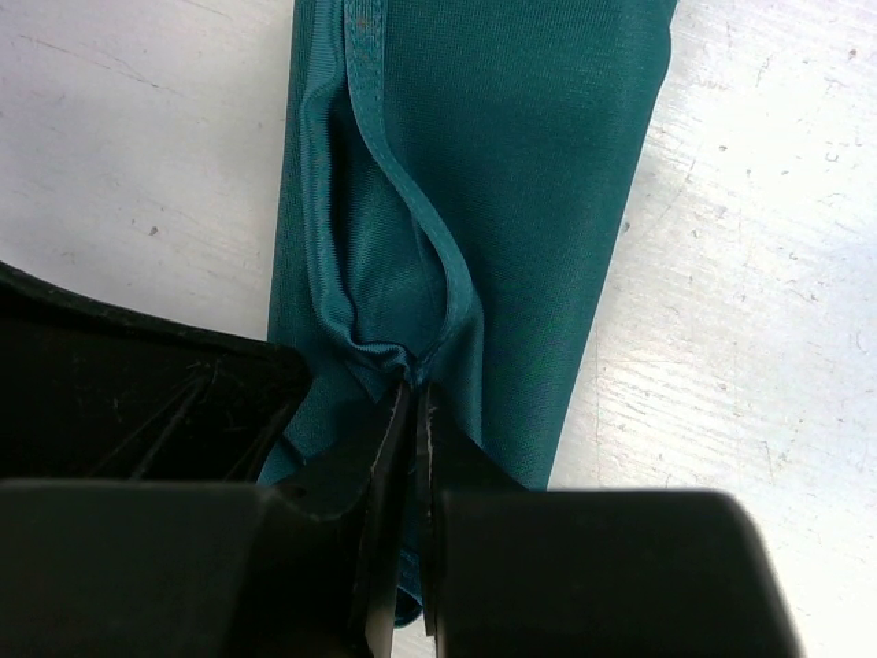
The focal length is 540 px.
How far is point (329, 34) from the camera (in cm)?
12.6
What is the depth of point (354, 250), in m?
0.138
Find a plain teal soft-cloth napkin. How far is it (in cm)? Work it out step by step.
Pixel: (463, 133)
Edge pixels: (279, 225), (611, 252)
Size in the image = sqrt((611 - 279)**2 + (252 - 225)**2) = 333 px
True size ~ 8.5 cm
Depth = focal length * true size / size in the image = 540 * 8.5 / 333 = 13.8 cm
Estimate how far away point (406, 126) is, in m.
0.131
